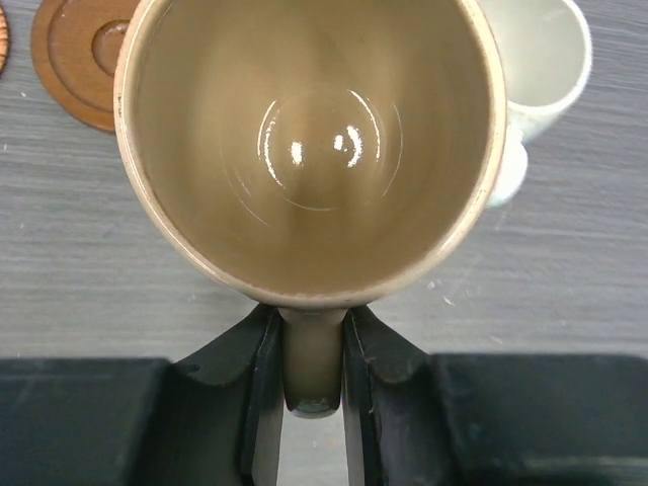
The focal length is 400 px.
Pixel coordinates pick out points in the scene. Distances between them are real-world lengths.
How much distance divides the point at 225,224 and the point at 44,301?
19.6cm

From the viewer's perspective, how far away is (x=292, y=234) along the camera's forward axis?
133 mm

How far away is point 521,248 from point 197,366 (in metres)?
0.295

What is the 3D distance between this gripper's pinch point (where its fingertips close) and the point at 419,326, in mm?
163

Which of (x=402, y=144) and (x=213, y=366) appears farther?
(x=402, y=144)

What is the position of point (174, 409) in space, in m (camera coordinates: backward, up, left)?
(-0.045, -0.018, 0.016)

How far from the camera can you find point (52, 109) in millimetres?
254

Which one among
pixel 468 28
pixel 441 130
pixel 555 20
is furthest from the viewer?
pixel 555 20

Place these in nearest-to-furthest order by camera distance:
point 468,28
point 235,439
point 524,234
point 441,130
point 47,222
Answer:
point 235,439 → point 468,28 → point 441,130 → point 47,222 → point 524,234

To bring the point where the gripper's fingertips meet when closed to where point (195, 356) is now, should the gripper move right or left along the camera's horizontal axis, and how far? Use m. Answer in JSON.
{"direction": "left", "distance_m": 0.023}

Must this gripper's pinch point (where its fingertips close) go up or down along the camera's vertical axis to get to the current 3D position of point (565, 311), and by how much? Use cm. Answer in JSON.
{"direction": "down", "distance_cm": 3.2}

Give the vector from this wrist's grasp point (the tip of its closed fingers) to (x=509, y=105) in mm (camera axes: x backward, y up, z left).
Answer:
(-56, 92, -102)

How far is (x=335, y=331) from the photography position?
112 mm

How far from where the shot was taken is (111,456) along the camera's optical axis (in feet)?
0.106

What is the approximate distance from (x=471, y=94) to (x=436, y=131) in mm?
17

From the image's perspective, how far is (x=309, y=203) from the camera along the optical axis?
0.142m

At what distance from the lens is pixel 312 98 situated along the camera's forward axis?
0.137 metres

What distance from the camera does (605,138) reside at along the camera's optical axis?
327mm

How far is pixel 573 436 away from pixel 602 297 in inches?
14.01

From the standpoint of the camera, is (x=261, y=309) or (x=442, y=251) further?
(x=261, y=309)

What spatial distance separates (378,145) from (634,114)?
1.067 ft

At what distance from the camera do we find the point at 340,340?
114 mm

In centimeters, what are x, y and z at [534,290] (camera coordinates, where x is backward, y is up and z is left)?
(-30.6, -3.3, -16.7)

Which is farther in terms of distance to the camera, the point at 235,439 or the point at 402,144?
the point at 402,144

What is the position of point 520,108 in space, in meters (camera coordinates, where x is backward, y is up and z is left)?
(-0.207, 0.073, -0.106)

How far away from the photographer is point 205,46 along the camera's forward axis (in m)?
0.109

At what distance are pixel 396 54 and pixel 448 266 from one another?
0.673ft
